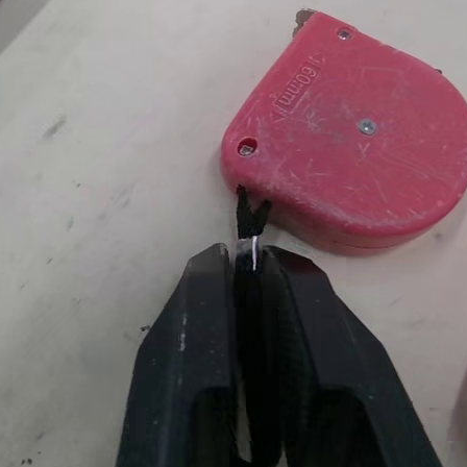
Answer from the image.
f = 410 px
How wide do my fingers need to spread to hold the tape measure? Round it.
0.06 metres.
Tell me how far into the scene the short black strap sits, measured from the camera. Round it.
0.10 metres.
depth from camera for the tape measure
Round it.
0.09 metres.
